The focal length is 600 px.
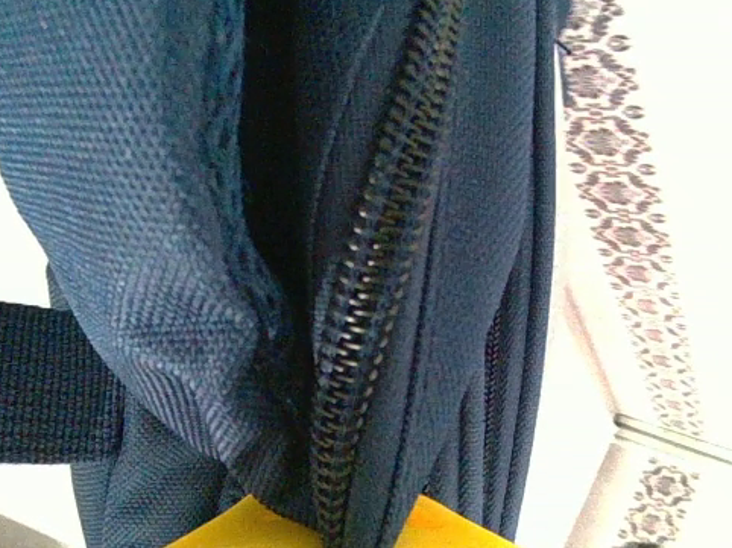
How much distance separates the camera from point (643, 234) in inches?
21.59

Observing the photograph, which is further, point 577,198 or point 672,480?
point 672,480

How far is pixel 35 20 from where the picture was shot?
2.26 inches

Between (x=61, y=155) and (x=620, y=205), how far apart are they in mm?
538

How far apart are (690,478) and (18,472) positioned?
34.50 inches

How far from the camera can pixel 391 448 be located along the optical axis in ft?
0.20

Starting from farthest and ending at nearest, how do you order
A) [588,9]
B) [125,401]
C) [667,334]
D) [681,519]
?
[681,519]
[667,334]
[588,9]
[125,401]

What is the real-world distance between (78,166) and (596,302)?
692mm

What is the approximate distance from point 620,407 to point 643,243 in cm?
41.9

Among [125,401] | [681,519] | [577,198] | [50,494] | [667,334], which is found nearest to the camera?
[125,401]

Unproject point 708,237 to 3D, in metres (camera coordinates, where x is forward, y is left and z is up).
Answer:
(0.511, -0.287, 0.030)

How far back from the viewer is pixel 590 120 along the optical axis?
0.47 m

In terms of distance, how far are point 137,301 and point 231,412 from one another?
15 millimetres

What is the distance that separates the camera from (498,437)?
0.10 m

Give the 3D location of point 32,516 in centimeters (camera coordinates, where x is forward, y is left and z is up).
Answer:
(27.1, 15.9, -11.6)

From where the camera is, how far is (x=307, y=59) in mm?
58

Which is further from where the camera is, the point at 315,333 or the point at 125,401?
the point at 125,401

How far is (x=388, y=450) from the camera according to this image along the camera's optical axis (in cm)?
6.1

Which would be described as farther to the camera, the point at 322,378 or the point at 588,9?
the point at 588,9

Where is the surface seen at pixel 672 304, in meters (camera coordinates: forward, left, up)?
(0.617, -0.312, -0.031)

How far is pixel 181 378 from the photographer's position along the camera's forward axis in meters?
0.06

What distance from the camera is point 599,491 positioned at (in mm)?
891
